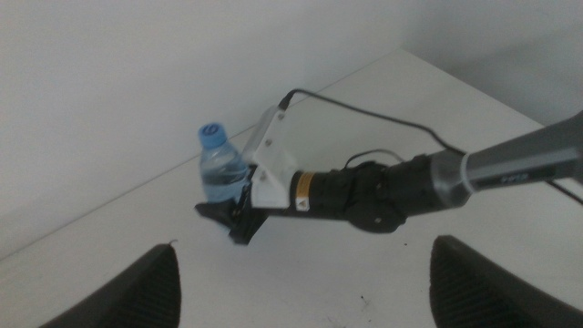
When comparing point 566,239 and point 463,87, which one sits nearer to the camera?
point 566,239

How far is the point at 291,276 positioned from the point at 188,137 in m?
0.29

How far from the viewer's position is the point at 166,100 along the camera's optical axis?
616mm

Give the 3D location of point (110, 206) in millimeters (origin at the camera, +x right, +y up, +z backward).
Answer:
(-286, -66, -656)

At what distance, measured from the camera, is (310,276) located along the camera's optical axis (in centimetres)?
54.9

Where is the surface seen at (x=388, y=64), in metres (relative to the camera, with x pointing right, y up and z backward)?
(0.203, 0.210, -0.867)

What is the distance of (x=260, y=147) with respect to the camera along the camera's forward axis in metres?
0.44

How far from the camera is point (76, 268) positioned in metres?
0.58

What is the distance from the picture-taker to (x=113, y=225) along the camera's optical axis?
0.63 meters

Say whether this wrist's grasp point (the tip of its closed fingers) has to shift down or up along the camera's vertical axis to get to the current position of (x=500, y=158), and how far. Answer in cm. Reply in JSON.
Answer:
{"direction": "up", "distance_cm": 3.6}

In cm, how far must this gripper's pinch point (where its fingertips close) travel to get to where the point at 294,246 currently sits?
47.0

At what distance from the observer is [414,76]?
0.83 meters

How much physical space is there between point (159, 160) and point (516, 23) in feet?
2.39

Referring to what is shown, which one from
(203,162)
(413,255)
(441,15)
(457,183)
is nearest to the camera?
(457,183)

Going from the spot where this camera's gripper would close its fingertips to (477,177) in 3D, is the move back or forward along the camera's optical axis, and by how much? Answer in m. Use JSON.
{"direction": "forward", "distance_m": 0.237}

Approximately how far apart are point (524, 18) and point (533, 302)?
883mm

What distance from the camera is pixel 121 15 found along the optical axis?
0.50 metres

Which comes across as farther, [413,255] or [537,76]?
[537,76]

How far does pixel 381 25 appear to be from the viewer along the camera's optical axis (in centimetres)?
82.8

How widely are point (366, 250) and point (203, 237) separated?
0.23 meters

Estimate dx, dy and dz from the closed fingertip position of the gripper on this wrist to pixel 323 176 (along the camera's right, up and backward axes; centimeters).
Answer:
(3.2, 1.8, -34.6)

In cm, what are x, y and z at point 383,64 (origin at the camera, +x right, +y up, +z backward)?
(19.3, 21.0, -86.8)

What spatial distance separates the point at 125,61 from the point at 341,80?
0.44 metres

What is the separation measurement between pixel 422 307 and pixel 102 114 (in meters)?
0.49

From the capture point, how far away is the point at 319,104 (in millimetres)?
797

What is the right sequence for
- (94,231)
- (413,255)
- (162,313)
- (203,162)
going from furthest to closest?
1. (94,231)
2. (413,255)
3. (203,162)
4. (162,313)

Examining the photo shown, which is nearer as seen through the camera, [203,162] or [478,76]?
[203,162]
